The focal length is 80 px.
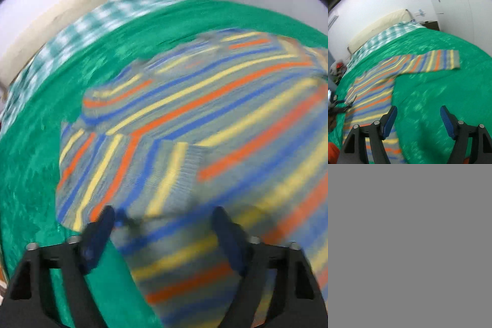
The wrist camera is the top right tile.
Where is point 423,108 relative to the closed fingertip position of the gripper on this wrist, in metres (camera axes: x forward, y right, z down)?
(0.055, 0.019, 0.022)

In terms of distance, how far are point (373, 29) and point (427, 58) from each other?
5.437 feet

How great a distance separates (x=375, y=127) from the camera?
0.065 meters

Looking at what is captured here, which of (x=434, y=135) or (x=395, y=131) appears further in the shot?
(x=395, y=131)

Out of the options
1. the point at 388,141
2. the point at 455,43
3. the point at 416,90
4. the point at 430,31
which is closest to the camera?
the point at 388,141

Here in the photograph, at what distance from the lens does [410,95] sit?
0.739 ft

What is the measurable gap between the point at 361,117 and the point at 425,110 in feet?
0.801

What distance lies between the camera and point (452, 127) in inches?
2.37

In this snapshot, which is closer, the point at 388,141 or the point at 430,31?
the point at 388,141

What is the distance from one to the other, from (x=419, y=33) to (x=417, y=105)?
2.183 ft

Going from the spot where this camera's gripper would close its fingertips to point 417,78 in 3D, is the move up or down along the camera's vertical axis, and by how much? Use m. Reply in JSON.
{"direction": "up", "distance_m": 0.055}

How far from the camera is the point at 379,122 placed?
73 millimetres

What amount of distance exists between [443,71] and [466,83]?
85mm

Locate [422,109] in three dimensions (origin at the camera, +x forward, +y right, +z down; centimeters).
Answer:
(18.1, 3.0, 6.7)

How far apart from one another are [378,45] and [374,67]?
2.924ft

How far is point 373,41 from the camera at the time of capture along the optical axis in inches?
49.44

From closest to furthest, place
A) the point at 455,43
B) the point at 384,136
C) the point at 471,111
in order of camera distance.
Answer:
the point at 384,136, the point at 471,111, the point at 455,43

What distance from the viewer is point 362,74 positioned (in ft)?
1.700

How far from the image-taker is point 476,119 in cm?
10.4

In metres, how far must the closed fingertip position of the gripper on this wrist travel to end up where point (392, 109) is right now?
0.046

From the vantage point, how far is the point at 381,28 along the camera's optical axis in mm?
1281

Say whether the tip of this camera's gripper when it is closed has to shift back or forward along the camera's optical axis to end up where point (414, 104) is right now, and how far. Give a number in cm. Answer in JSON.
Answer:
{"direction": "forward", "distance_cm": 7.3}

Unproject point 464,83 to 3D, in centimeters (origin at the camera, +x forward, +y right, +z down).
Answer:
(17.1, 14.6, 0.2)

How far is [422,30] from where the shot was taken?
2.274ft

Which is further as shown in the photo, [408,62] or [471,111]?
[408,62]

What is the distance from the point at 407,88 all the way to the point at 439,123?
14.5 cm

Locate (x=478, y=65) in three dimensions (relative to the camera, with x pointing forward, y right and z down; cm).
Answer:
(17.6, 21.8, -5.9)
